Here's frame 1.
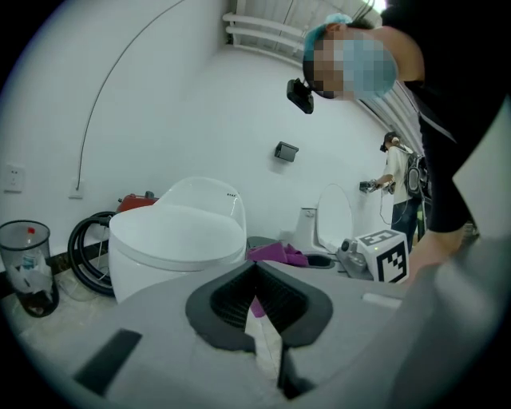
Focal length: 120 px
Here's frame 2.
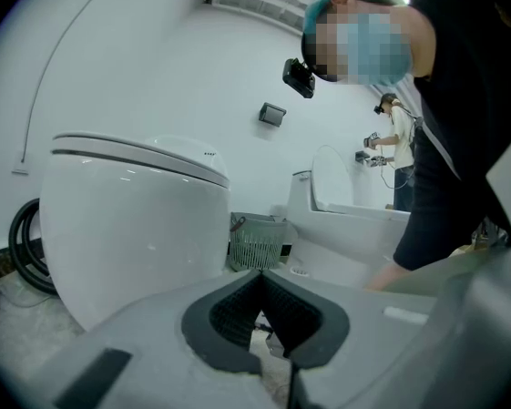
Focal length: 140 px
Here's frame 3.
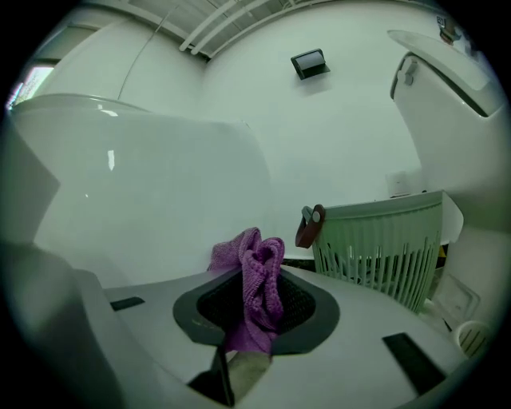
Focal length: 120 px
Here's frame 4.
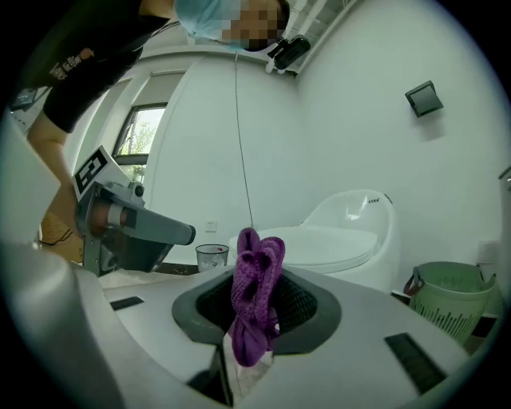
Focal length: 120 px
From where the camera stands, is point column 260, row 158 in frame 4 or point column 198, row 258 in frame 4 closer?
Point column 198, row 258 in frame 4.
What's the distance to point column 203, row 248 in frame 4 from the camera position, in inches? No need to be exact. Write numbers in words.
Thirty-three inches.
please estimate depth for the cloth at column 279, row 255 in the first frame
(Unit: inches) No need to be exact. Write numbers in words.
Seven inches.
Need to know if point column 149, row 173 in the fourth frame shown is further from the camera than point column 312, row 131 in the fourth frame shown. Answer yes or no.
No.
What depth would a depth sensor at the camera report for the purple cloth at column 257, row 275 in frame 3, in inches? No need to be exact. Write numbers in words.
Three inches.
